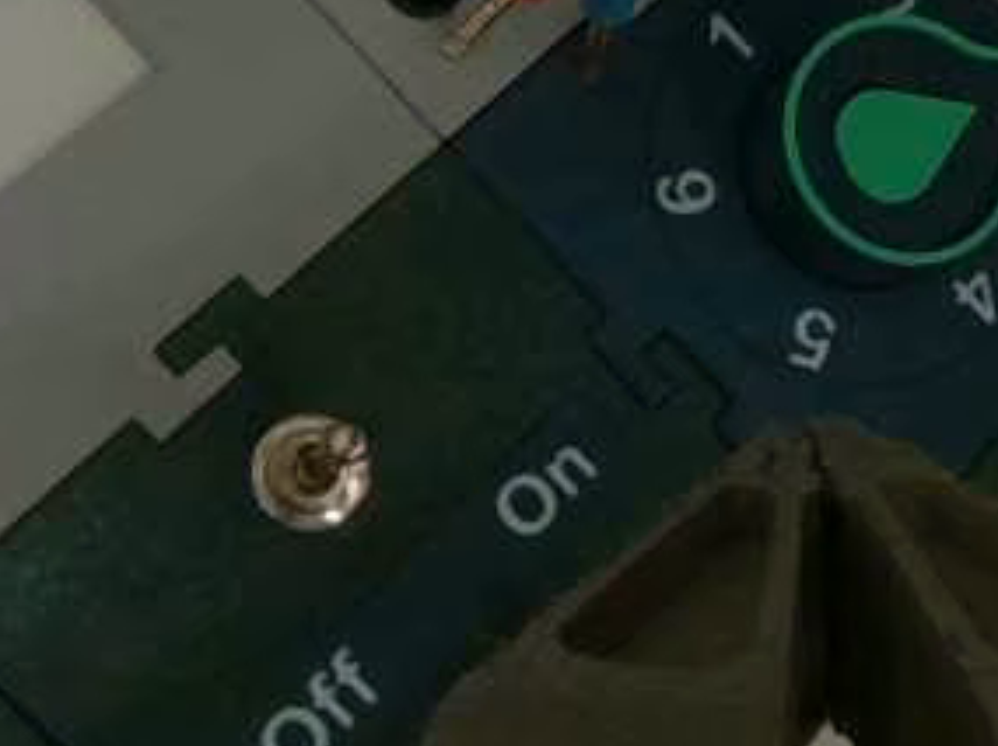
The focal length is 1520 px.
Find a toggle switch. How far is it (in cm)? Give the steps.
Pixel: (313, 474)
Opposite edges: (250, 472), (372, 472)
Apparent size = 372 - 250 = 122 px
True size ≈ 1.7 cm
Distance = focal length * true size / apparent size = 1520 * 1.7 / 122 = 21.2 cm
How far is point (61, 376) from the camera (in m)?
0.215
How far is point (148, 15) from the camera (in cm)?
22.8
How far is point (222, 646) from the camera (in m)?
0.216
